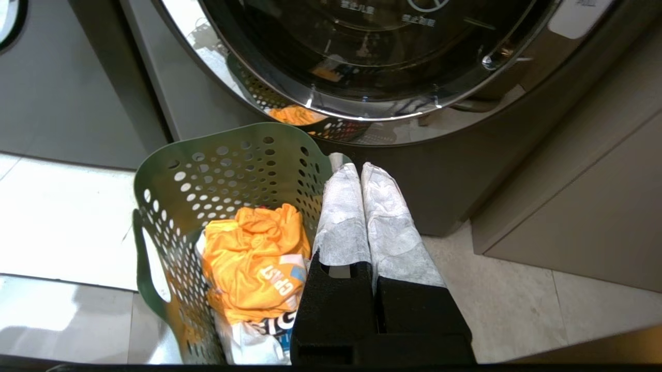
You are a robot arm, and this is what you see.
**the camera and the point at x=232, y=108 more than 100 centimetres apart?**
No

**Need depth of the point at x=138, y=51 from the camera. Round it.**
About 57 centimetres

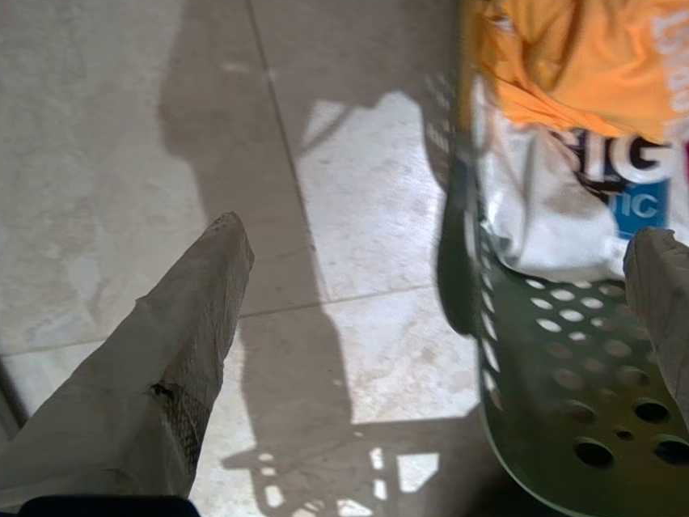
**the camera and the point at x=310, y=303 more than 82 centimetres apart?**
No

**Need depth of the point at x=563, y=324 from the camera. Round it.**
About 33 centimetres

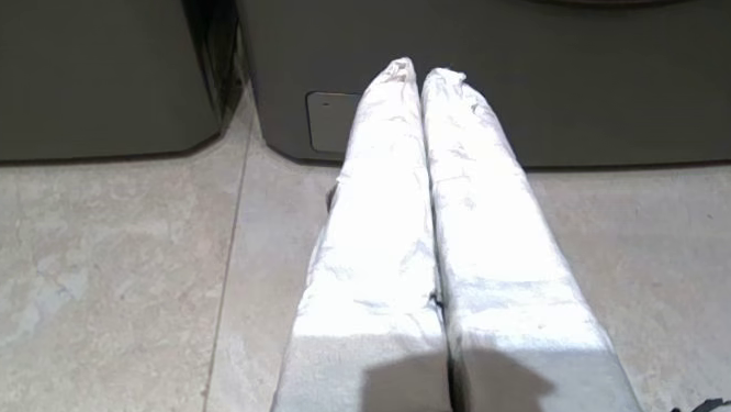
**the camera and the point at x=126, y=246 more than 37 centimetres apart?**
Yes

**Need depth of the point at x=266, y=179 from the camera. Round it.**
About 87 centimetres

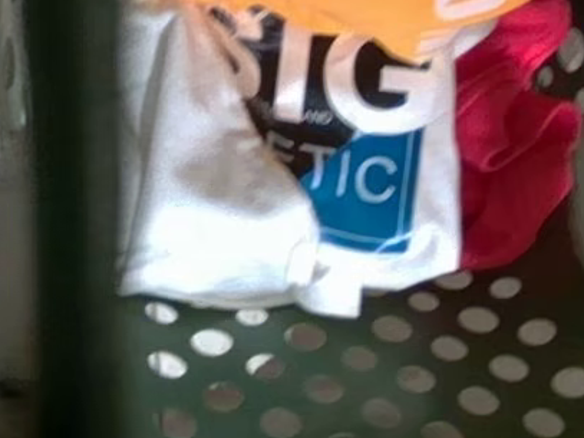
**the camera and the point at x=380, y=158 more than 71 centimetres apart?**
No

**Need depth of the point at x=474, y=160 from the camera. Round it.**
About 37 centimetres

